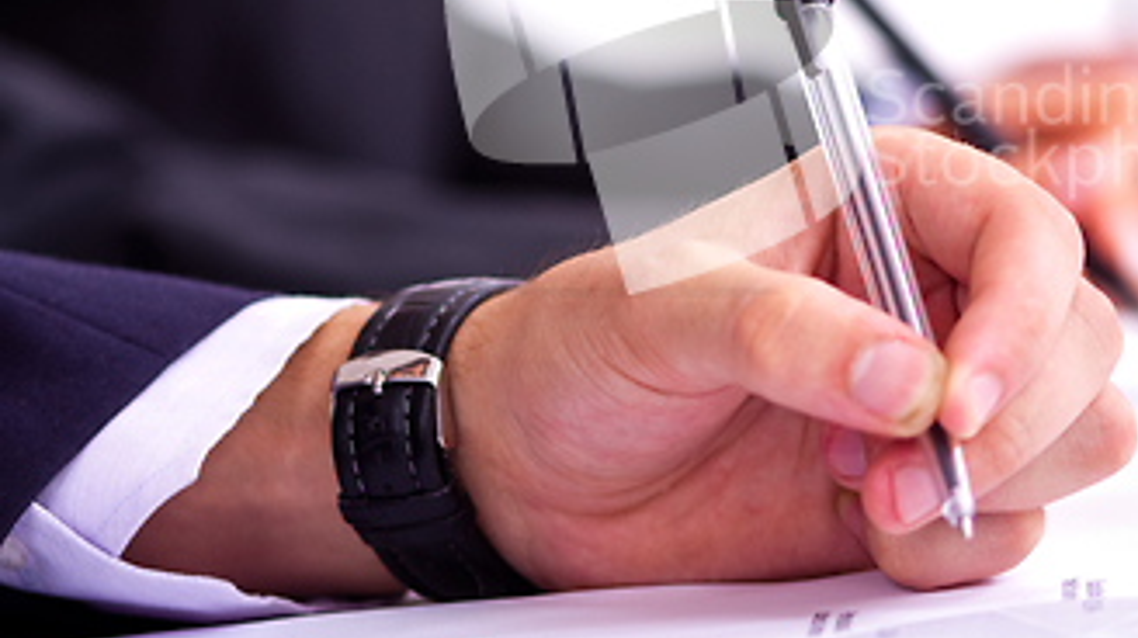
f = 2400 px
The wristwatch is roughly 0.021 meters across.
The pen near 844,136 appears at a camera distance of 0.426 meters.
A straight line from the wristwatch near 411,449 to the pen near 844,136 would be 0.114 meters long.
